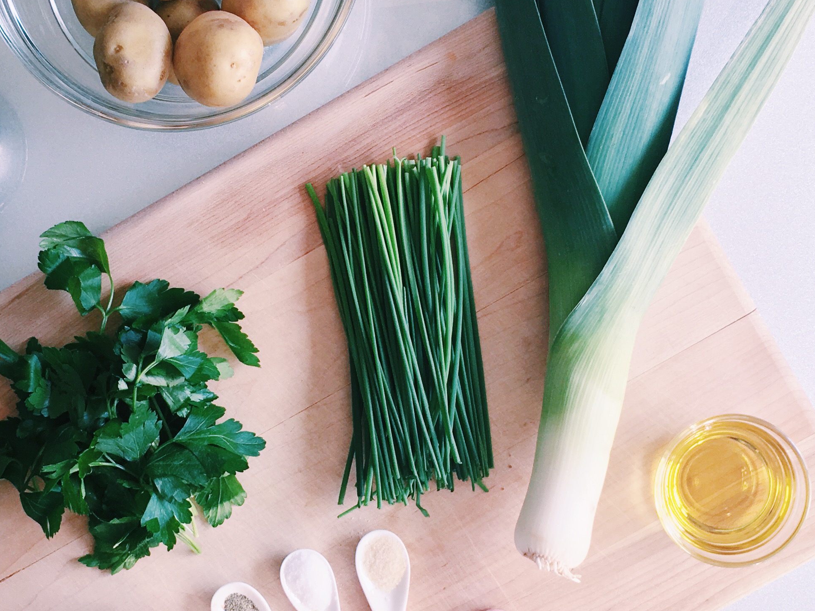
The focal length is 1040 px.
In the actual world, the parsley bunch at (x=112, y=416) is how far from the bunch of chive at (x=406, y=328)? roughly 14.3 centimetres
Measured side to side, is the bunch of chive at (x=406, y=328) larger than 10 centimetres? nope
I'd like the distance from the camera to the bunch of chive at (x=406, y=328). roughly 49.6 centimetres
